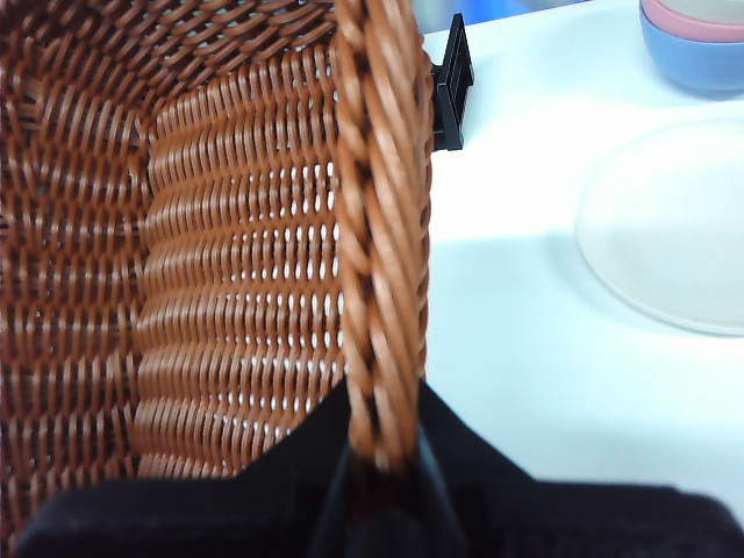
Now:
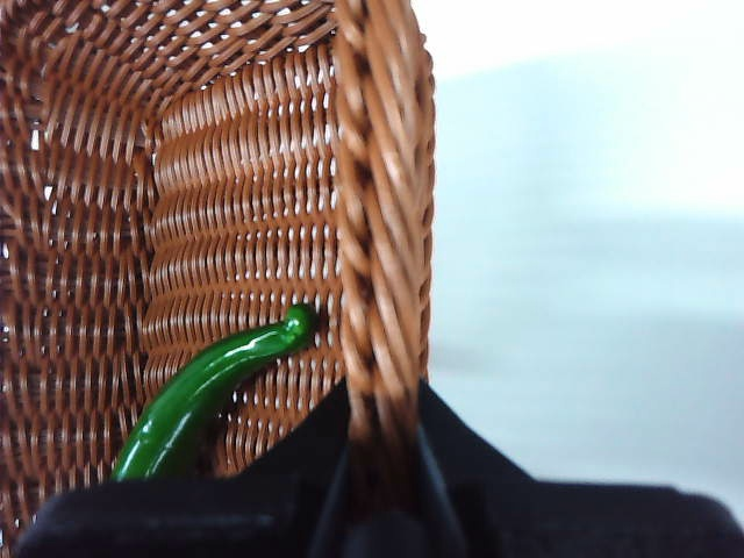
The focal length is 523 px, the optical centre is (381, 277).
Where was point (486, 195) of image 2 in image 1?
hidden
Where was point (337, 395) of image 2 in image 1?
on the gripper
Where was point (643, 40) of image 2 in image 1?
[479, 258]
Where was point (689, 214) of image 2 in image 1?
[508, 363]
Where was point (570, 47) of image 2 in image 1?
[437, 259]
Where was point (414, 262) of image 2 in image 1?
moved
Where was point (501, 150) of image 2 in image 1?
hidden
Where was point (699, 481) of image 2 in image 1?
hidden
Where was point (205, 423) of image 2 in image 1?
moved
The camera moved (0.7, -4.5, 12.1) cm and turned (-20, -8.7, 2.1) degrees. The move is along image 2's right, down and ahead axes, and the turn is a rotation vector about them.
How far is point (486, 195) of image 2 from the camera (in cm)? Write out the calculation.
In image 1: hidden, so can't triangulate
Depth by eye ≈ 29.7 cm
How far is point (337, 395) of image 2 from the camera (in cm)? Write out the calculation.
In image 1: it moves with the camera, so can't triangulate
Depth by eye ≈ 10.8 cm
